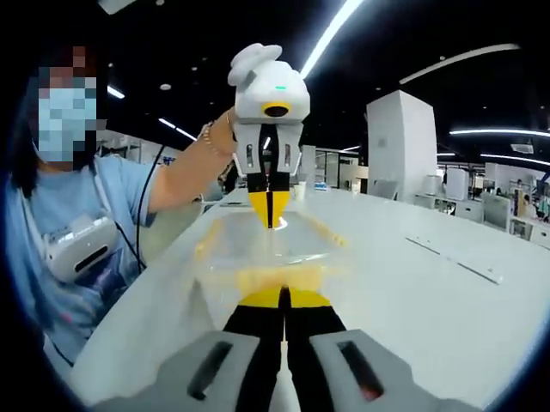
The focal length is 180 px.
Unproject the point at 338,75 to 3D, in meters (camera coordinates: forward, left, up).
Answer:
(2.515, -0.958, 2.433)

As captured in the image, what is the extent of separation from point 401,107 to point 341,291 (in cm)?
331.1

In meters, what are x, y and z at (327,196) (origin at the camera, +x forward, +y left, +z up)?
(1.274, -0.305, 0.087)

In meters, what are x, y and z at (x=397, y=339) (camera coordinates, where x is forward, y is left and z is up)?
(0.115, -0.109, -0.127)

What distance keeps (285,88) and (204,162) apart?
22.3 cm

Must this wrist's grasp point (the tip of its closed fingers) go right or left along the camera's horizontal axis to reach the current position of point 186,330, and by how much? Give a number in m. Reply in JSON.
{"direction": "left", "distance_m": 0.109}

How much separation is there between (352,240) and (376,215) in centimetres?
36.9

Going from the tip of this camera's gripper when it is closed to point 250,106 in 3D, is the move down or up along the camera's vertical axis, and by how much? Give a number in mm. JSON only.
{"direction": "up", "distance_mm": 147}

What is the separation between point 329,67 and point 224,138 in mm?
3230

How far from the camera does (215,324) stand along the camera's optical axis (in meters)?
0.147

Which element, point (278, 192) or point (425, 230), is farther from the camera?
point (425, 230)

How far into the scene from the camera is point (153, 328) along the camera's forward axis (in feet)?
0.380

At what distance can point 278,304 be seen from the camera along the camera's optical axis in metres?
0.088

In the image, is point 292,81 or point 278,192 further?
point 278,192

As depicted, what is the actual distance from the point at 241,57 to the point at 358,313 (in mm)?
281

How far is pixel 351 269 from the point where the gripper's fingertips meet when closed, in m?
0.177

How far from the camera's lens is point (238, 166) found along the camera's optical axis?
7.90 inches

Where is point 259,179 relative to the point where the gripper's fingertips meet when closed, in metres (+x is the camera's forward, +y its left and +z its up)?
(0.079, 0.040, 0.089)

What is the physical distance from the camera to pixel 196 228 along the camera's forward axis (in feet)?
1.502

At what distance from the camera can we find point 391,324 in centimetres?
13.9

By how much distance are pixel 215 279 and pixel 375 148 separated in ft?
12.202

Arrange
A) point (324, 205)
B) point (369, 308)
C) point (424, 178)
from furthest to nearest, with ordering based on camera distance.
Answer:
point (424, 178)
point (324, 205)
point (369, 308)

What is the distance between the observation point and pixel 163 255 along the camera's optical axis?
0.918 ft

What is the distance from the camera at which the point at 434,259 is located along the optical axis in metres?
0.265

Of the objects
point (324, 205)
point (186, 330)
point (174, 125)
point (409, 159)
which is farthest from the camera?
point (174, 125)

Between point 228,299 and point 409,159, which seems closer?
point 228,299

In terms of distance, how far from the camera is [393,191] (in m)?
1.550
